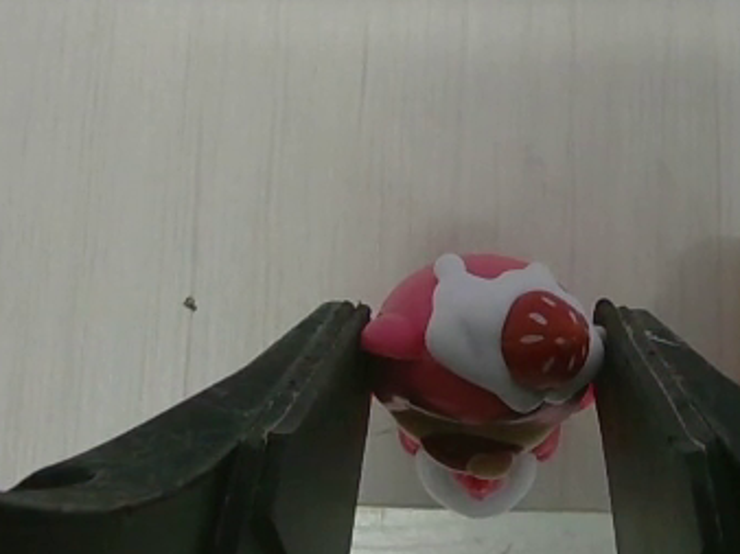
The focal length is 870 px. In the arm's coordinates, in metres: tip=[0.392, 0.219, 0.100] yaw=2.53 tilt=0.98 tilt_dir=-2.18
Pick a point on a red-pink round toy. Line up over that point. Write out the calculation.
Red-pink round toy: at (489, 355)
Spot straight below the gripper: (471, 287)
Gap right in the image ≈ 0.003 m
Gap up in the image ≈ -0.009 m
Image right, in the arm's axes = (cos(yaw), sin(yaw)) = (cos(2.53), sin(2.53)) = (-0.819, 0.574)
Image up, in the arm's axes = (-sin(yaw), cos(yaw)) = (-0.574, -0.819)
Move = gap right × image right + gap up × image up = 0.003 × (-0.819, 0.574) + (-0.009) × (-0.574, -0.819) = (0.003, 0.009) m
Goal = tip + move = (0.392, 0.219) + (0.003, 0.009) = (0.395, 0.228) m
Distance to move = √(0.003² + 0.009²) = 0.009 m
Lined up already (within 0.02 m)? 0.009 < 0.02, so yes
